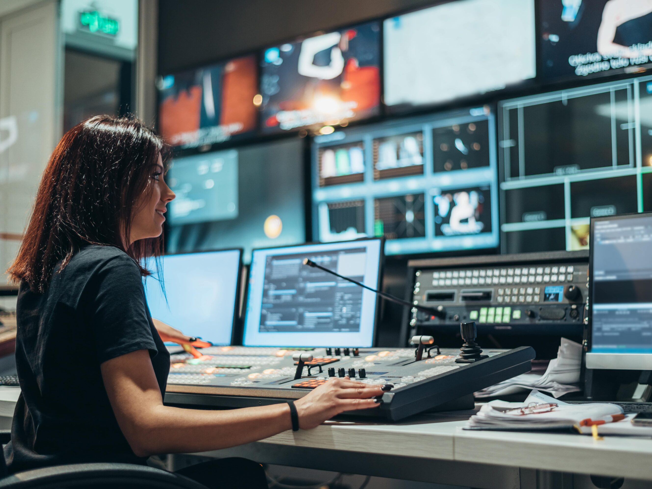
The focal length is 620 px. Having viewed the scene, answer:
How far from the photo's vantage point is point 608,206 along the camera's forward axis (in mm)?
1893

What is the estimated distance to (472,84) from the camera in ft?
7.04

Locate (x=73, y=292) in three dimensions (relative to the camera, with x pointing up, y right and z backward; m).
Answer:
(-0.08, -0.42, -1.02)

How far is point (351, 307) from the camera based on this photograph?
1.74 m

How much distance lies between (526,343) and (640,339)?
1.04ft

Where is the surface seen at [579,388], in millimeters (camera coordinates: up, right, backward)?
(-335, 590, -1426)

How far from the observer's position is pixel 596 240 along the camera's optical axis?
150cm

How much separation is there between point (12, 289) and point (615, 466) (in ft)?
9.06

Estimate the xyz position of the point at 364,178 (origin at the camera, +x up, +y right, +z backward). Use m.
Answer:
(0.25, 0.15, -2.34)

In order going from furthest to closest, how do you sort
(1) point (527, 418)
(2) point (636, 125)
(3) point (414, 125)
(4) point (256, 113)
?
(4) point (256, 113) > (3) point (414, 125) > (2) point (636, 125) > (1) point (527, 418)

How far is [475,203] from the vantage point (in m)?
2.10

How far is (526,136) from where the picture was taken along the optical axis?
2044 millimetres

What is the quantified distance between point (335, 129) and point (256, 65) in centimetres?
56

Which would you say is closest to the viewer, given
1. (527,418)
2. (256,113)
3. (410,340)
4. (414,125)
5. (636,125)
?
(527,418)

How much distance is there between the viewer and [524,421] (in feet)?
3.09

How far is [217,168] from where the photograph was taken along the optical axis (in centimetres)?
280

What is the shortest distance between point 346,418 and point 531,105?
4.59 feet

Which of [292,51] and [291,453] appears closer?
[291,453]

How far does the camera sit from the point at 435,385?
3.48 feet

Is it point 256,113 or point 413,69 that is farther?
point 256,113

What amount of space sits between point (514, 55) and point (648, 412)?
142cm

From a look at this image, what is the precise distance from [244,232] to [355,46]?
0.91 meters

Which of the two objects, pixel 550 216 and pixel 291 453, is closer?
pixel 291 453
